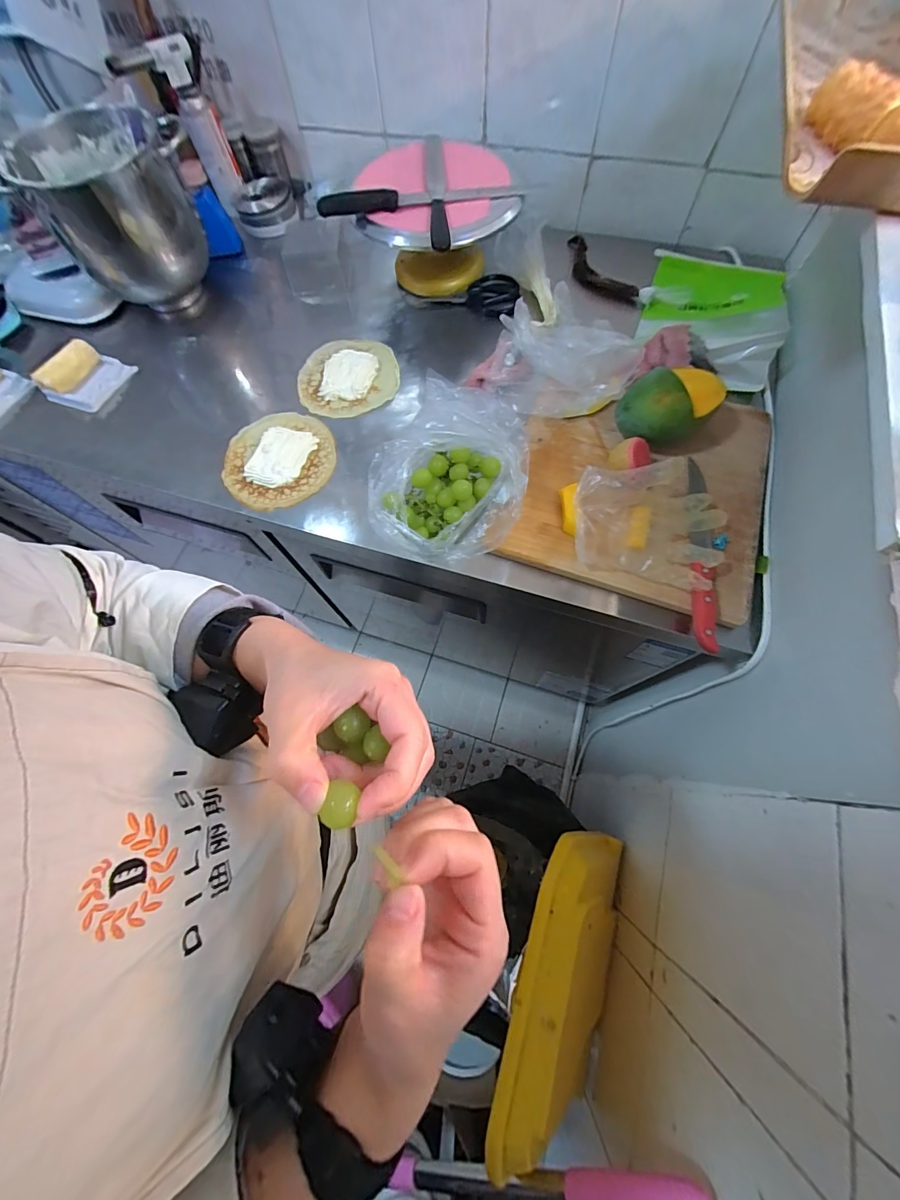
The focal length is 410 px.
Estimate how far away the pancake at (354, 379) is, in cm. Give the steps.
Edge pixels: (296, 381), (400, 381)
Actual size ~ 17.8 cm
Apparent size = 400 - 296 = 104 px
Distance from the camera = focal length * actual size / apparent size = 410 * 17.8 / 104 = 70.2 cm
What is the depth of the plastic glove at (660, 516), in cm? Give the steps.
Edge pixels: (575, 524), (726, 524)
Actual size ~ 18.7 cm
Apparent size = 726 - 575 = 151 px
Distance from the camera = focal length * actual size / apparent size = 410 * 18.7 / 151 = 50.8 cm
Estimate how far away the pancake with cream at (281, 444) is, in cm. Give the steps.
Edge pixels: (222, 463), (336, 463)
Actual size ~ 17.9 cm
Apparent size = 336 - 222 = 114 px
Distance from the camera = focal length * actual size / apparent size = 410 * 17.9 / 114 = 64.4 cm
